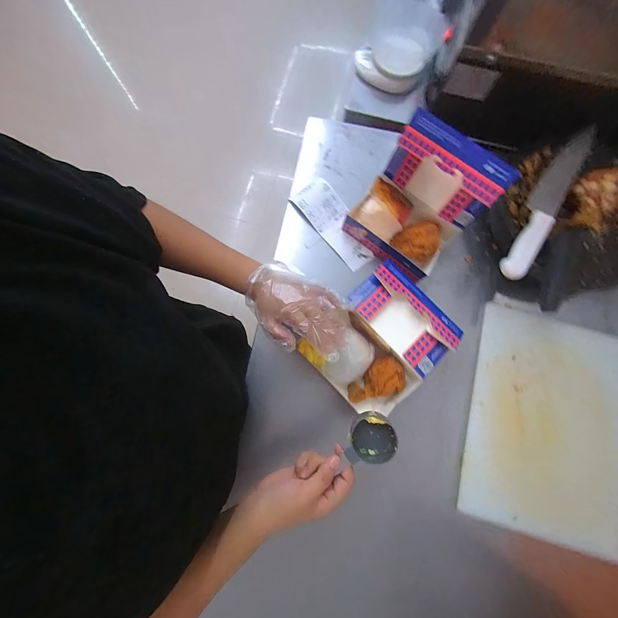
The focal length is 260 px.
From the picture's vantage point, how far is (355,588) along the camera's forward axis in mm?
547

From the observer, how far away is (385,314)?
428 mm

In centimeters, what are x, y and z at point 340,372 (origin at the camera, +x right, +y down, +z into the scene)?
(4.9, 9.9, 41.1)

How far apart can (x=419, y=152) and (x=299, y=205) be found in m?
0.218

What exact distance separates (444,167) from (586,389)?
1.371 feet

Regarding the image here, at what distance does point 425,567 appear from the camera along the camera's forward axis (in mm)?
548

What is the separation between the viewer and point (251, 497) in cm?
31.0

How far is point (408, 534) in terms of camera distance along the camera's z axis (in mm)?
608

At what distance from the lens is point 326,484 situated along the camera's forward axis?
292 millimetres

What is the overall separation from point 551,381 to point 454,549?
1.404 feet

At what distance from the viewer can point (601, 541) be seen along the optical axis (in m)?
0.364

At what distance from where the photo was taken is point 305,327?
34.0cm

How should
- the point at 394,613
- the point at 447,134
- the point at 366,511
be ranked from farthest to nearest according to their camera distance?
the point at 366,511 → the point at 394,613 → the point at 447,134

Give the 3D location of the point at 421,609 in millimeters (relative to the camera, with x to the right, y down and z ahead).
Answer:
(214, 568, 493)

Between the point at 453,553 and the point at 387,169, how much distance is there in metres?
0.790

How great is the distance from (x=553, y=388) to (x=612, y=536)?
7.81 inches

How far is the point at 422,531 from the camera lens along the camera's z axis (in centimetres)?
60.3

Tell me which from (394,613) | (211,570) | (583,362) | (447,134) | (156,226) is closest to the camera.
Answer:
(211,570)

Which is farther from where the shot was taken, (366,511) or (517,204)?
(366,511)

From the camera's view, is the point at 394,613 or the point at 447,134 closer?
the point at 447,134

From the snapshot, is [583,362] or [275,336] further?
[583,362]

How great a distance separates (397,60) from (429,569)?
3.539ft

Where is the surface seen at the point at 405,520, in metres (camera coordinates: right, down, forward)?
(0.234, 0.513, 0.631)
